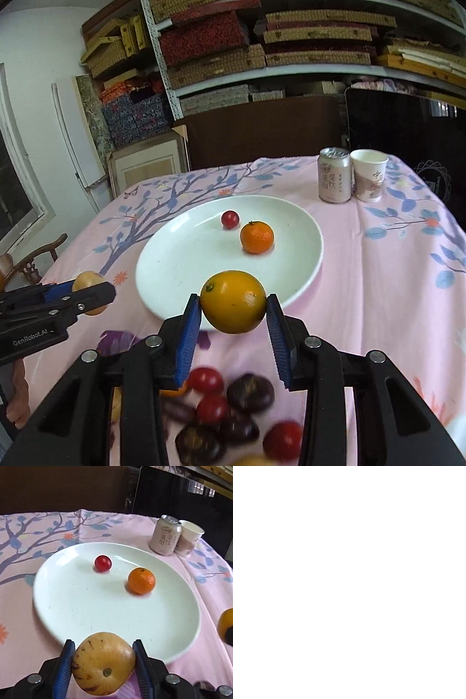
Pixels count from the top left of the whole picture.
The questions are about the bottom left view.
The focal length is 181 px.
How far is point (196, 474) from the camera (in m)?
1.002
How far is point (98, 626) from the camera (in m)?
0.243
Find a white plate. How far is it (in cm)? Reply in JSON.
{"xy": [76, 606], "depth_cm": 25.9}
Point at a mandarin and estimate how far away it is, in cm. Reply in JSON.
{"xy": [141, 581], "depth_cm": 28.0}
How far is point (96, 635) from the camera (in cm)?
10.9
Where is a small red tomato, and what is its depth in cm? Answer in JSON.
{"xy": [103, 563], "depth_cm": 31.4}
